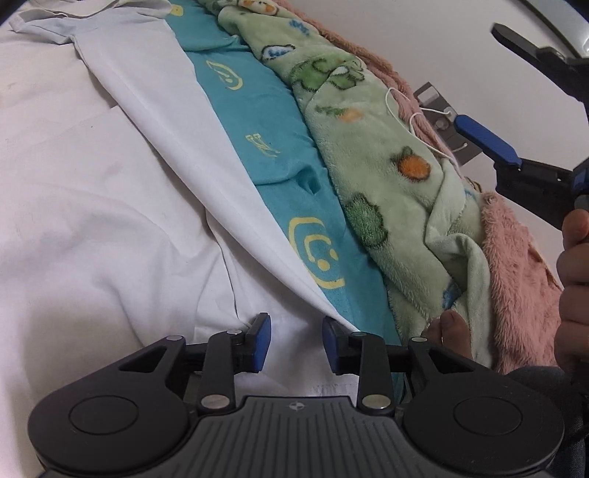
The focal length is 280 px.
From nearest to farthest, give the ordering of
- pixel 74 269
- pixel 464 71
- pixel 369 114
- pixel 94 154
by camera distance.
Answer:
pixel 74 269, pixel 94 154, pixel 369 114, pixel 464 71

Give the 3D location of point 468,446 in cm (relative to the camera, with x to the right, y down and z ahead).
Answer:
(3.6, 4.0, 3.9)

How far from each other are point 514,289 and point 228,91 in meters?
0.479

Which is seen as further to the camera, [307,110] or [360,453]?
[307,110]

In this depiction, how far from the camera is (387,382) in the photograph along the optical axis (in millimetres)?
69

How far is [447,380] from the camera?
0.064 meters

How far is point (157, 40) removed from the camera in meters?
0.191

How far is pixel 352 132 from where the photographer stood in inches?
14.89

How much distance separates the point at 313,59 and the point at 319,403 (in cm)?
57.2

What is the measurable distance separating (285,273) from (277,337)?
0.121ft

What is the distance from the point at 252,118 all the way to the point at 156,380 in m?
0.347

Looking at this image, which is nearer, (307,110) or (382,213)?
(382,213)

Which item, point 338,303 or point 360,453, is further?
point 338,303

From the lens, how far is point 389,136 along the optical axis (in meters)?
0.372

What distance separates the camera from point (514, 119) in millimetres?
502

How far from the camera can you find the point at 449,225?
0.343 m

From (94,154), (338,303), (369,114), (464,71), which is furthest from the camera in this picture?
(464,71)

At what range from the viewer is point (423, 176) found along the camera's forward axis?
1.154 ft

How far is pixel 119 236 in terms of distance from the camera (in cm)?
11.2

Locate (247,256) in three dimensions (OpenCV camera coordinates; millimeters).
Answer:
(-29, 0, 157)

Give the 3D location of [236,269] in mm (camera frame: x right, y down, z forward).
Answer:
(-34, 7, 150)

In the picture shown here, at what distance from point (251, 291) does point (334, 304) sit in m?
0.089

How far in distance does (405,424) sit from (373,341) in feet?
0.158
